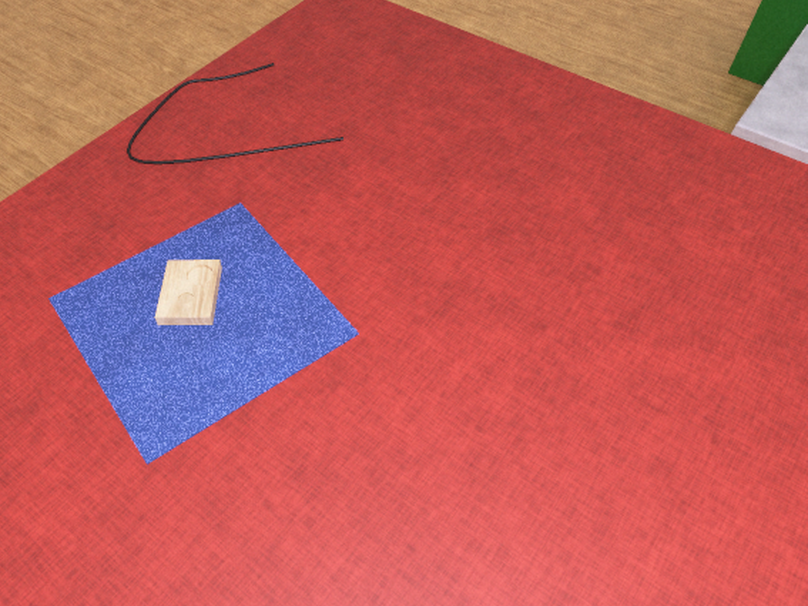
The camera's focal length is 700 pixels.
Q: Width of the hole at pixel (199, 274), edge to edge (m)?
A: 0.033 m
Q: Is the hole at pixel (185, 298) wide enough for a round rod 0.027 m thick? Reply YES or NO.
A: NO
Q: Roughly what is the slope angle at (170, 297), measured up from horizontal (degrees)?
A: 1 deg
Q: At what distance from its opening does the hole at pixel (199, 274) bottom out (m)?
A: 0.005 m
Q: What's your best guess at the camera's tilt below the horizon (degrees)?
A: 52 deg
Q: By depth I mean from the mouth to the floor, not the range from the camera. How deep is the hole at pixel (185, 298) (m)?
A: 0.003 m
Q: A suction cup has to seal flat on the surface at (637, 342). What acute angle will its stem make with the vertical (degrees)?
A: 0 deg
